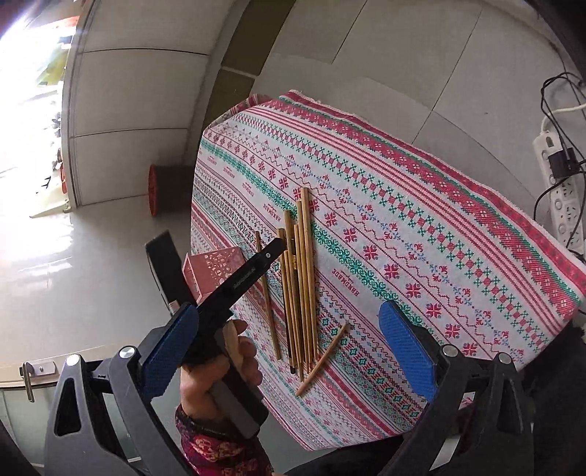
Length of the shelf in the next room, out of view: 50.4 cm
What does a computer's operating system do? It manages the computer's hardware and lets other programs run.
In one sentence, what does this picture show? It shows a close view from a black and blue gripper over a patterned cloth with thin wooden sticks on it.
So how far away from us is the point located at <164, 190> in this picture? The camera is 34.4 inches from the point located at <164, 190>.
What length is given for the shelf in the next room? 50.4 cm
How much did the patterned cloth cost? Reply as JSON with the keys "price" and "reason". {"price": null, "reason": "The photo does not show what the cloth cost."}
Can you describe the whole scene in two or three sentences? A patterned cloth in red, green and white covers a surface, with several thin wooden sticks lying on it and a hand near a black gripper device with blue-tipped jaws. Grey floor tiles are visible beyond the cloth. A white power strip with dark cables lies off to one side.
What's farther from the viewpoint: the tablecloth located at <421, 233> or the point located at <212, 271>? Probably the point located at <212, 271>.
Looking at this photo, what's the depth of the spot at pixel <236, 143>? I'd estimate 14.3 inches.
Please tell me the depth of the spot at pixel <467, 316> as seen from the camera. 5.6 inches from the camera.
